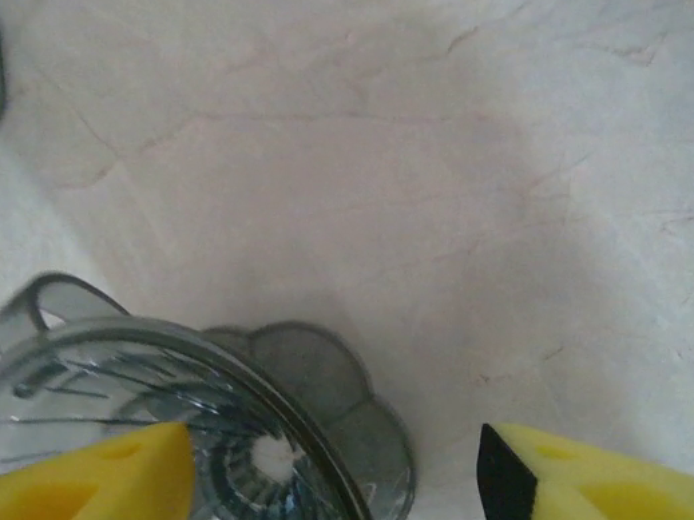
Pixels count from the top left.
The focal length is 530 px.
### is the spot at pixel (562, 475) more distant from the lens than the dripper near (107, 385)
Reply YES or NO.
NO

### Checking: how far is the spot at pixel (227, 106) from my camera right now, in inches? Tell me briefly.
Seen from the camera, the spot at pixel (227, 106) lies at a depth of 7.3in.

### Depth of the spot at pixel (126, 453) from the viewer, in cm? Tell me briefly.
The z-distance from the camera to the spot at pixel (126, 453) is 7.8cm.

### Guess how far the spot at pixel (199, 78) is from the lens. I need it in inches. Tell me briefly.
The depth of the spot at pixel (199, 78) is 7.5in.

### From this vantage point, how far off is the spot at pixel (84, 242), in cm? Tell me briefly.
Looking through the camera, the spot at pixel (84, 242) is about 19.9cm away.

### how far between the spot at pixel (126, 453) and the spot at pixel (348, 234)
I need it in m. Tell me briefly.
Between the spot at pixel (126, 453) and the spot at pixel (348, 234), the distance is 0.109m.

